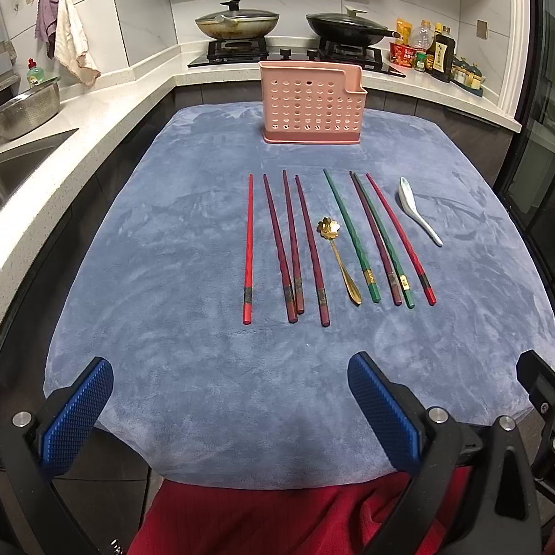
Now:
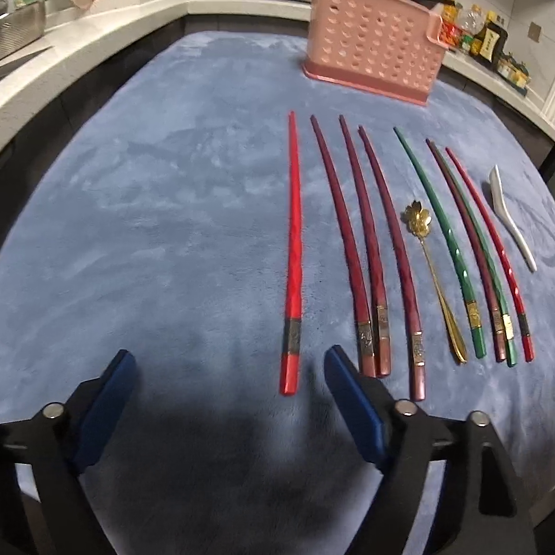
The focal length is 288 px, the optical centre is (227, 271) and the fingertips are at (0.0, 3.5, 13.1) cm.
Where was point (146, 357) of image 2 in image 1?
[174, 313]
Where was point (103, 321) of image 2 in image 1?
[150, 301]
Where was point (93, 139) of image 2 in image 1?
[127, 204]
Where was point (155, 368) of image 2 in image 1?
[179, 317]
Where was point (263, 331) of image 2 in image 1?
[233, 295]
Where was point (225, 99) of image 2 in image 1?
[208, 171]
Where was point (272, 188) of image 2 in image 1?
[236, 226]
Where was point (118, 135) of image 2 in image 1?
[143, 201]
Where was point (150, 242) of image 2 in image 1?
[172, 261]
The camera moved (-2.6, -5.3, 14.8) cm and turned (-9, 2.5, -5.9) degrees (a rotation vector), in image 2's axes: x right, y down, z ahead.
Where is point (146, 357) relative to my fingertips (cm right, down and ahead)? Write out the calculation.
Same point in image 1: (174, 313)
Lens distortion: small
Corrected for the turn = (174, 313) rotated by (9, -2.5, 5.9) degrees = (160, 261)
Shift in y = 261 - 357 = -96 px
Pixels from centre = 261 - 271 = -10 px
Depth = (focal length · move down - pixels from centre · move ahead) / shift = (288 · (-5.3) - (-10) · 14.8) / (-96) = (-1526.4 - (-148)) / (-96) = -1378.4 / (-96) = 14.4 cm
Right of the camera ≈ -4.3 cm
Down from the camera ≈ 4.6 cm
From the fingertips = (right, down, depth) - fingertips = (-4.3, 4.6, 14.4) - (0.0, 3.5, 13.1) = (-4.3, 1.1, 1.3) cm
Between the fingers? maybe
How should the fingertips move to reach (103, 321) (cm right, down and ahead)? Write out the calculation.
Same point in image 1: (150, 301)
Lens distortion: small
Corrected for the turn = (150, 301) rotated by (9, -2.5, 5.9) degrees = (136, 247)
Shift in y = 247 - 321 = -74 px
Pixels from centre = 247 - 271 = -24 px
Depth = (focal length · move down - pixels from centre · move ahead) / shift = (288 · (-5.3) - (-24) · 14.8) / (-74) = (-1526.4 - (-355.2)) / (-74) = -1171.2 / (-74) = 15.8 cm
Right of the camera ≈ -7.5 cm
Down from the camera ≈ 3.0 cm
From the fingertips = (right, down, depth) - fingertips = (-7.5, 3.0, 15.8) - (0.0, 3.5, 13.1) = (-7.5, -0.5, 2.7) cm
Between the fingers? no
